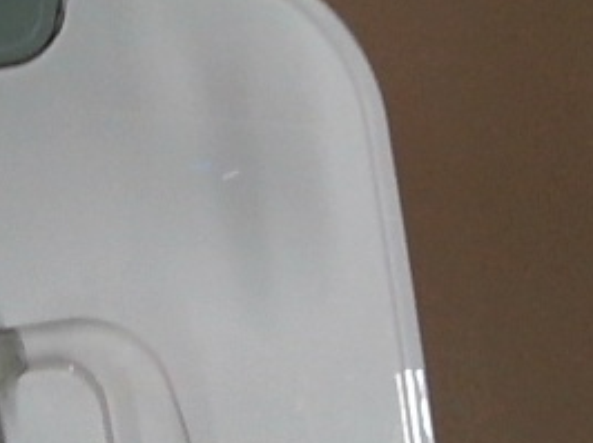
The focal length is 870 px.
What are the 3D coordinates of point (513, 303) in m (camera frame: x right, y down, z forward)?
(0.100, 0.039, 0.411)

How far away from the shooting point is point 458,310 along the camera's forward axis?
1.341 ft

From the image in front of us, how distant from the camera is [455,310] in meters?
0.409

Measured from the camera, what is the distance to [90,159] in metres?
0.239

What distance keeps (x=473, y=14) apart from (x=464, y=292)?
12.8 centimetres

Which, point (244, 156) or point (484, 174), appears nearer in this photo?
point (244, 156)

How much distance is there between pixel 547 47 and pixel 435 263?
11.1 centimetres

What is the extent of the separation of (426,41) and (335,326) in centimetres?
19.4

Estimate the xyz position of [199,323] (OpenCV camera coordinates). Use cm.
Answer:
(-2.8, 3.0, 24.7)

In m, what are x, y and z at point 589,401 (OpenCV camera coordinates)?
(0.137, 0.085, 0.418)

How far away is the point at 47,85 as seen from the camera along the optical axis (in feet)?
0.772

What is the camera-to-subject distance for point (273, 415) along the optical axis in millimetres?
251

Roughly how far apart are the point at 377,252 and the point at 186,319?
5.8 cm

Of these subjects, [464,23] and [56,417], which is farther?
[464,23]

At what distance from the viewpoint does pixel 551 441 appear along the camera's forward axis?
417 millimetres

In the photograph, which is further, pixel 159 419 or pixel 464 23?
pixel 464 23

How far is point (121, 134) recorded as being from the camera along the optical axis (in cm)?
23.9

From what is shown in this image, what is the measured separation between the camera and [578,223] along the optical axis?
1.354 ft

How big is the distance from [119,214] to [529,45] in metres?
0.240

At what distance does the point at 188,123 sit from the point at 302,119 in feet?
0.105

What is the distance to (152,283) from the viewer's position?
24.5 centimetres
